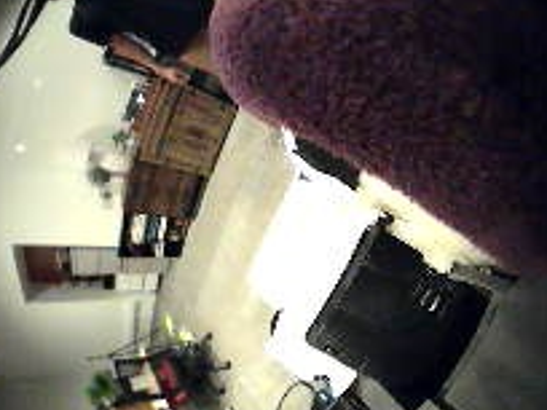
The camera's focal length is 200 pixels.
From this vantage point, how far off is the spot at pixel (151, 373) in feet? 5 ft
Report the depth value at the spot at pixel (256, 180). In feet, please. 6 ft
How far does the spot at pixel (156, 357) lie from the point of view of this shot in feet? 5 ft
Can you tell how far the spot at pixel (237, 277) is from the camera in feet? 6 ft
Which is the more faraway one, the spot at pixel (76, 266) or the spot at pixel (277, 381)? the spot at pixel (76, 266)
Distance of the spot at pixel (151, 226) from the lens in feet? 7 ft
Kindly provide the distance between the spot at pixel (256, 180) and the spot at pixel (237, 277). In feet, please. 3 ft
